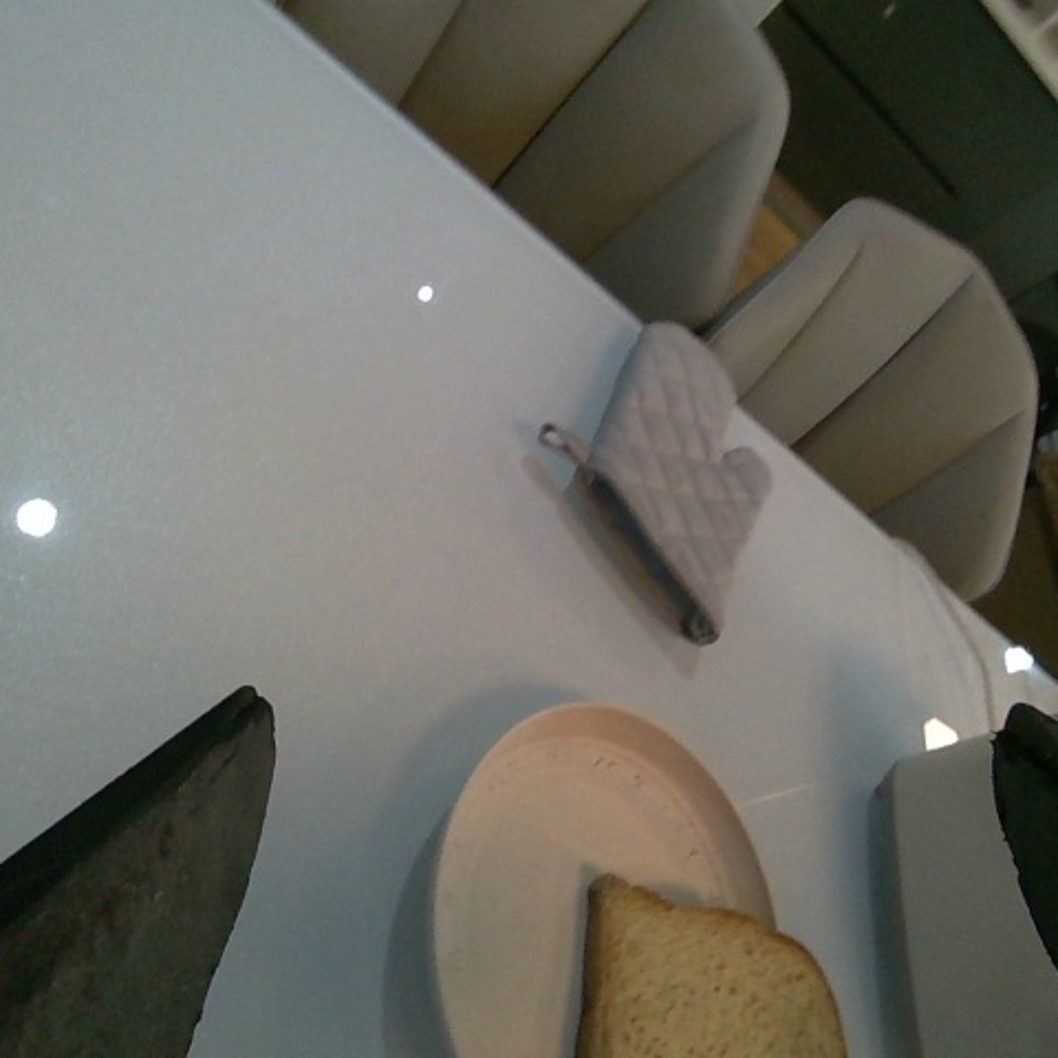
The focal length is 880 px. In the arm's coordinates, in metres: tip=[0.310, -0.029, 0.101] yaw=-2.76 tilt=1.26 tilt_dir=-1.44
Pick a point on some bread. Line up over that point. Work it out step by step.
Bread: at (704, 979)
Going straight down, the gripper lands at: (24, 1020)
Error right in the picture ≈ 0.272 m
Error up in the picture ≈ 0.042 m
Picture right, in the arm's axes = (cos(yaw), sin(yaw)) = (cos(-2.76), sin(-2.76)) = (-0.928, -0.372)
Picture up, in the arm's axes = (-sin(yaw), cos(yaw)) = (0.372, -0.928)
Move = error right · picture right + error up · picture up = 0.272 · (-0.928, -0.372) + 0.042 · (0.372, -0.928) = (-0.237, -0.140) m
New position = tip + move = (0.310, -0.029) + (-0.237, -0.140) = (0.073, -0.169) m
Length of the move = √((-0.237)² + (-0.140)²) = 0.275 m
Lined up to begin with (within 0.02 m)? 0.275 ≥ 0.02, so no
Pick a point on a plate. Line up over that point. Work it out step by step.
Plate: at (549, 838)
Going straight down, the gripper lands at: (24, 1020)
Error right in the picture ≈ 0.201 m
Error up in the picture ≈ 0.099 m
Picture right, in the arm's axes = (cos(yaw), sin(yaw)) = (cos(-2.76), sin(-2.76)) = (-0.928, -0.372)
Picture up, in the arm's axes = (-sin(yaw), cos(yaw)) = (0.372, -0.928)
Move = error right · picture right + error up · picture up = 0.201 · (-0.928, -0.372) + 0.099 · (0.372, -0.928) = (-0.150, -0.167) m
New position = tip + move = (0.310, -0.029) + (-0.150, -0.167) = (0.160, -0.196) m
Length of the move = √((-0.150)² + (-0.167)²) = 0.224 m
Lined up to begin with (within 0.02 m)? 0.224 ≥ 0.02, so no
